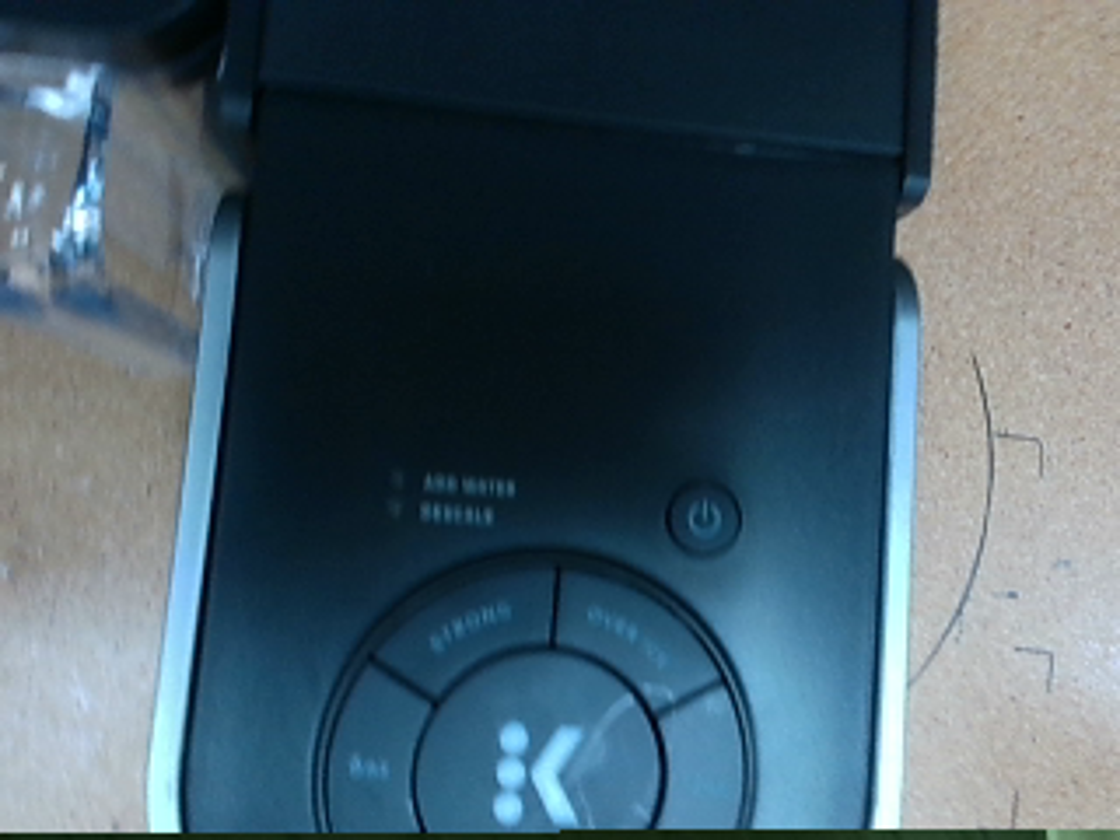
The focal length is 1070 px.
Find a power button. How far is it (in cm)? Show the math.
Location: (705, 519)
Edges: (670, 519), (740, 519)
Size in pixels = 740 - 670 = 70 px
Physical size ≈ 1.2 cm
Distance = focal length · physical size / size in pixels = 1070 · 1.2 / 70 = 18.3 cm
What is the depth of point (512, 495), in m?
0.17
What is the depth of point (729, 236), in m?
0.18
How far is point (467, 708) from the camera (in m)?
0.17
